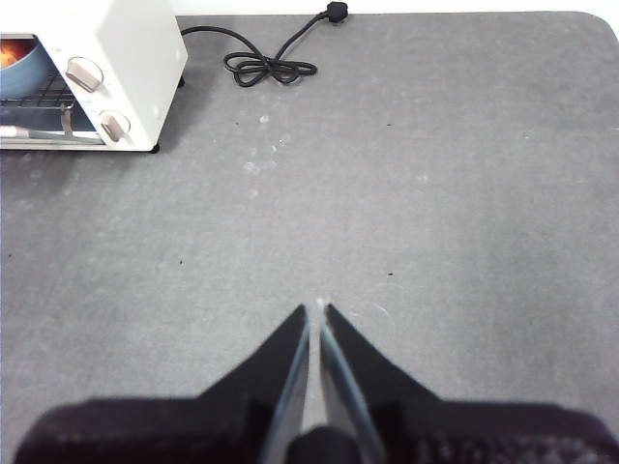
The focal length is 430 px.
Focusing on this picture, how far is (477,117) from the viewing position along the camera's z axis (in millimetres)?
620

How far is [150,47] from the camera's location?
1.815 ft

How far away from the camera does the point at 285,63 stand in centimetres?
67.8

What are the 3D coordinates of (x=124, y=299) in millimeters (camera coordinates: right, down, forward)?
(-216, 77, 491)

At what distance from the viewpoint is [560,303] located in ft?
1.52

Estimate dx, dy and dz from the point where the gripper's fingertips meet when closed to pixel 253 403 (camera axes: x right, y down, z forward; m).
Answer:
(-0.008, -0.003, -0.075)

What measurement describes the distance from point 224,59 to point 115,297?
0.40m

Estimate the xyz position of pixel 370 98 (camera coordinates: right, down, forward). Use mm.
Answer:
(80, -199, 654)

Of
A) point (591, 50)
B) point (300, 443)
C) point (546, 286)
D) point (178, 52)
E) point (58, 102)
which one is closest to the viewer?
point (300, 443)

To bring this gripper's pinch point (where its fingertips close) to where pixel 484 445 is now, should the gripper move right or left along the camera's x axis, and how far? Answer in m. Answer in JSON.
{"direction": "right", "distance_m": 0.020}

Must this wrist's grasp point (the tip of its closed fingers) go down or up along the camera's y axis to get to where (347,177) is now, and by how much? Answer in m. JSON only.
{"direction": "up", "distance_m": 0.096}

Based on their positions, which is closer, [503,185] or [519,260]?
[519,260]

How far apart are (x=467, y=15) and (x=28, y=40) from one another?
66.1 centimetres

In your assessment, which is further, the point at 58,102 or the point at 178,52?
the point at 178,52

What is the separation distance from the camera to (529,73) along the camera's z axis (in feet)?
2.18

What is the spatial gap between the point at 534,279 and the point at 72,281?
521mm

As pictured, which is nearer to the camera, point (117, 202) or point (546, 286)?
point (546, 286)

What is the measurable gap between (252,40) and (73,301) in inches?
19.94

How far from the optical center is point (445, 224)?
0.53 meters

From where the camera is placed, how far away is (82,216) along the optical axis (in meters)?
0.56

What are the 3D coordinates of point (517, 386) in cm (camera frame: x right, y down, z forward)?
(19.3, 15.0, 42.1)

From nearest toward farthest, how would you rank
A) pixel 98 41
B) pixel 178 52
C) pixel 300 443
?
pixel 300 443, pixel 98 41, pixel 178 52

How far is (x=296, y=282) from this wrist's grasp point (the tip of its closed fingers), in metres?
0.36

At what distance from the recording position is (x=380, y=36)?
0.74 metres

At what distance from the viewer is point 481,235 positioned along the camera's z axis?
51.4 centimetres

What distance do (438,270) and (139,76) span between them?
1.388 feet

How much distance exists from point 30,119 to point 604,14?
0.90 m
